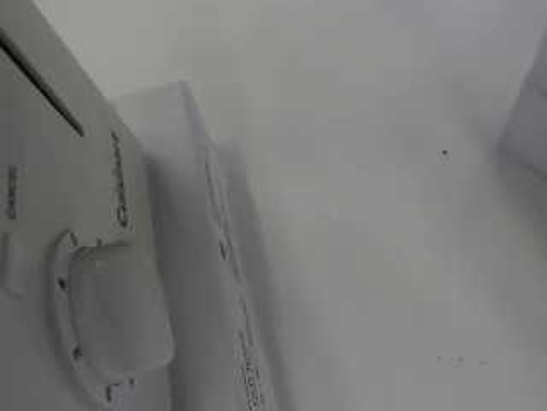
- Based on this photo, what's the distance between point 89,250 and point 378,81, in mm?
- 229 mm
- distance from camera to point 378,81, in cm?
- 32.3 cm
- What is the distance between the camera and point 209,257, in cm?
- 22.9 cm
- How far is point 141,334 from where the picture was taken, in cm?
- 14.5 cm
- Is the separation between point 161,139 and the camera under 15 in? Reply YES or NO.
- YES
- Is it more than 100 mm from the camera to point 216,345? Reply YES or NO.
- YES
